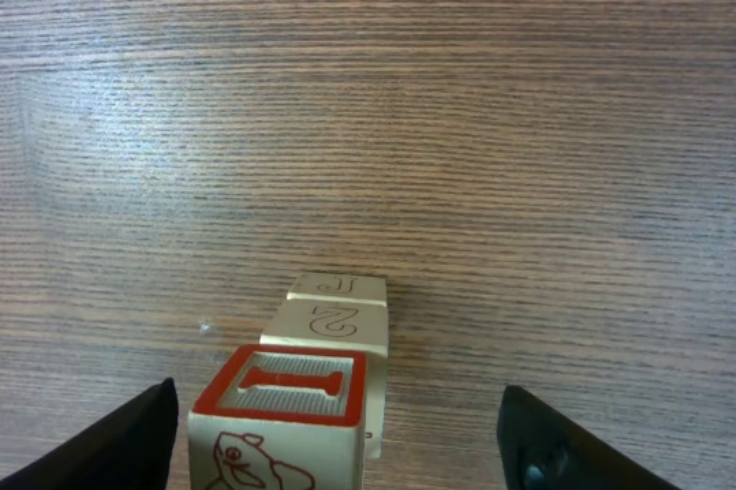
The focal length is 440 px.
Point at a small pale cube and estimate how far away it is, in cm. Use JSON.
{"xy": [312, 322], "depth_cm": 11.3}
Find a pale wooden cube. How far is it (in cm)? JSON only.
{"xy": [276, 415], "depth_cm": 7.5}
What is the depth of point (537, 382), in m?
0.162
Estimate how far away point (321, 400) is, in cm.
8.0
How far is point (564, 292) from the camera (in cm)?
15.5
